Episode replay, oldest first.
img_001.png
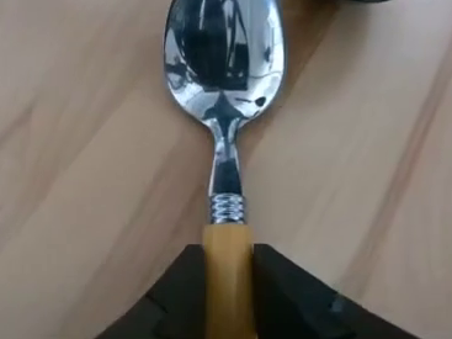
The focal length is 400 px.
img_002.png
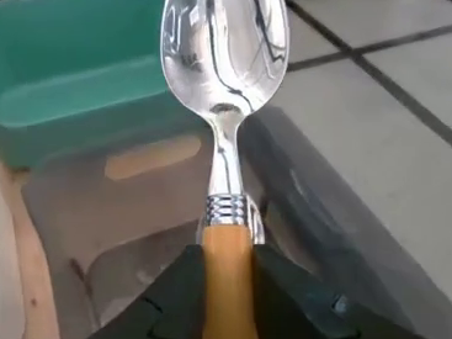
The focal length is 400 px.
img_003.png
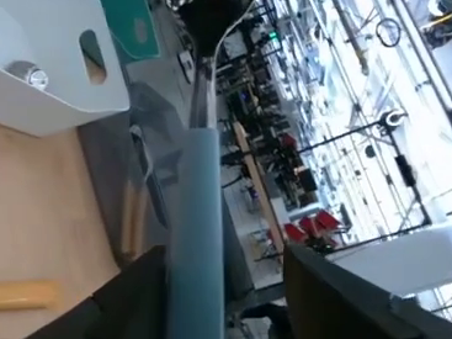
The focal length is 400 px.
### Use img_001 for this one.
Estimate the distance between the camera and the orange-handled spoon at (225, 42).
11.9 cm

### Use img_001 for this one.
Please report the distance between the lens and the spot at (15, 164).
10.8 cm

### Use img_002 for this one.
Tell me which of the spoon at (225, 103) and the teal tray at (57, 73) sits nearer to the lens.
the spoon

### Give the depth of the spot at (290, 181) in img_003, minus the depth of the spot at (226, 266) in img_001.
329.2 cm

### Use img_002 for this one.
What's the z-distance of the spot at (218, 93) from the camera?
12.2 cm

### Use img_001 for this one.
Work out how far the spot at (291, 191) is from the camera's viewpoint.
11.6 cm

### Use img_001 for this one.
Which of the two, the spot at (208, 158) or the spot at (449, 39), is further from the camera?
the spot at (449, 39)

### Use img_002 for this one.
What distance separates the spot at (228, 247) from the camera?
9.7 cm

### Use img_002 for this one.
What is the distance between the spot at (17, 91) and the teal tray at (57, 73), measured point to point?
4.0 cm

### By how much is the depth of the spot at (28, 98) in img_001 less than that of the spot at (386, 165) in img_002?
136.0 cm

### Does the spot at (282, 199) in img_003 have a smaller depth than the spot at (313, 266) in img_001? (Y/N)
N

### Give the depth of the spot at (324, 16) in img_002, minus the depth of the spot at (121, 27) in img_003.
166.6 cm

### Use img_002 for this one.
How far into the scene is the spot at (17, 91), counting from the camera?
36.0 cm

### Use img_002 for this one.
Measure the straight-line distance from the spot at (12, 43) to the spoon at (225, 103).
30.5 cm

